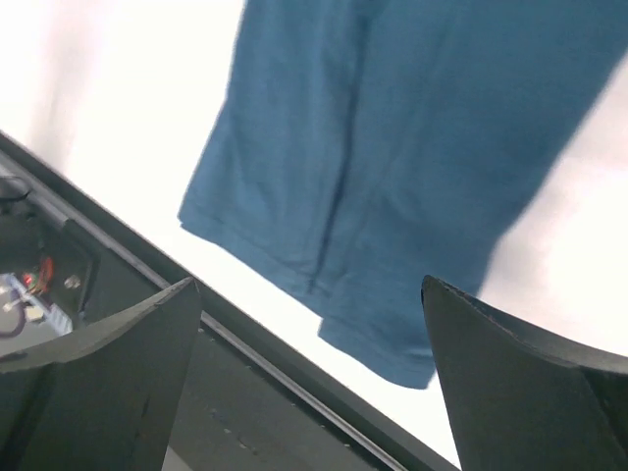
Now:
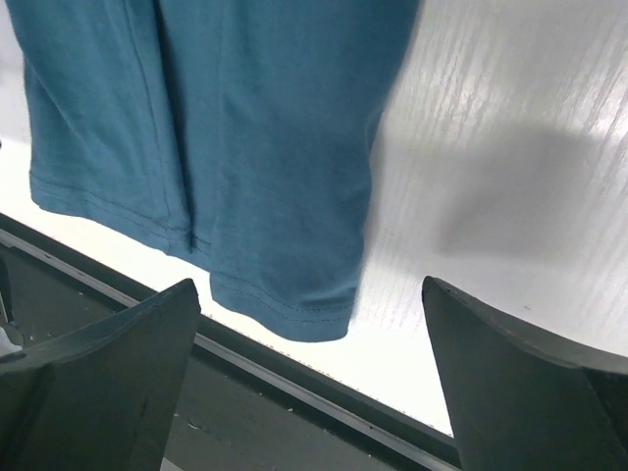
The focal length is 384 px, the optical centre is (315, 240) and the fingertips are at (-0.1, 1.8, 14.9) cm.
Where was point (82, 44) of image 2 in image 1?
[276, 124]
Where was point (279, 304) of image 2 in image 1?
[384, 352]
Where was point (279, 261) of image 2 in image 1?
[391, 319]
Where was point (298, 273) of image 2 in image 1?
[408, 331]
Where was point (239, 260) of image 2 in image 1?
[354, 311]
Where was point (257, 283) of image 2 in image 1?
[366, 331]
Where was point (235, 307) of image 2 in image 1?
[338, 346]
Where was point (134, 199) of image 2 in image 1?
[269, 242]
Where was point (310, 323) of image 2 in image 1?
[410, 372]
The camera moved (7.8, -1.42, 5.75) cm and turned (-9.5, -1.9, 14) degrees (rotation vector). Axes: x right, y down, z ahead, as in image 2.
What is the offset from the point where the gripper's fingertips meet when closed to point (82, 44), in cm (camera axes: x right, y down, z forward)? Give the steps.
Match in image 1: (276, 124)
Lens distortion: small
Corrected for the turn = (276, 124) rotated by (9.5, 1.9, -14) degrees = (250, 64)
Disparity in x = 250 - 82 = 168 px
Pixels from centre = 250 - 315 = -65 px
Depth = (focal length × move right - pixels from centre × move ahead) / disparity = (384 × 7.8 - (-65) × 5.75) / 168 = (2995.2 - (-373.75)) / 168 = 3368.95 / 168 = 20.1 cm
Right of the camera ≈ -12.3 cm
Down from the camera ≈ -10.4 cm
Offset = (right, down, depth) - fingertips = (-12.3, -10.4, 20.1) - (-0.1, 1.8, 14.9) = (-12.2, -12.2, 5.2) cm
Between the fingers? no
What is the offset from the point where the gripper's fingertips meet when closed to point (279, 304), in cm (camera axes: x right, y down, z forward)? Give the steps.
Match in image 1: (384, 352)
Lens distortion: small
Corrected for the turn = (384, 352) rotated by (9.5, 1.9, -14) degrees = (412, 266)
Disparity in x = 412 - 279 = 133 px
Pixels from centre = 412 - 315 = 97 px
Depth = (focal length × move right - pixels from centre × move ahead) / disparity = (384 × 7.8 - 97 × 5.75) / 133 = (2995.2 - 557.75) / 133 = 2437.45 / 133 = 18.3 cm
Right of the camera = (x - centre x) × depth / focal length = (279 - 315) × 18.3 / 384 = -1.7 cm
Down from the camera = (y - centre y) × depth / focal length = (304 - 240) × 18.3 / 384 = 3.1 cm
Offset = (right, down, depth) - fingertips = (-1.7, 3.1, 18.3) - (-0.1, 1.8, 14.9) = (-1.6, 1.3, 3.4) cm
Between the fingers? no
